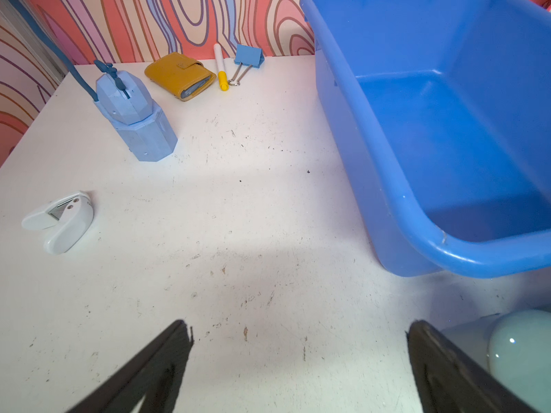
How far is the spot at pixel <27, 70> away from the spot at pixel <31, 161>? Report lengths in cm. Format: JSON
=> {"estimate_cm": 22.1}
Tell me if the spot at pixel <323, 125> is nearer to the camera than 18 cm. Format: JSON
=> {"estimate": false}
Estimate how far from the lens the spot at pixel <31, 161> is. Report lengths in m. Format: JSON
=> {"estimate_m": 0.352}
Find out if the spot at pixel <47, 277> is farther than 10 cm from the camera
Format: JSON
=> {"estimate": true}
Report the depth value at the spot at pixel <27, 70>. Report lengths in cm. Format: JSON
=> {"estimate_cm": 45.2}
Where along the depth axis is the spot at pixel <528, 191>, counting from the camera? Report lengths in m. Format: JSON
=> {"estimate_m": 0.271}
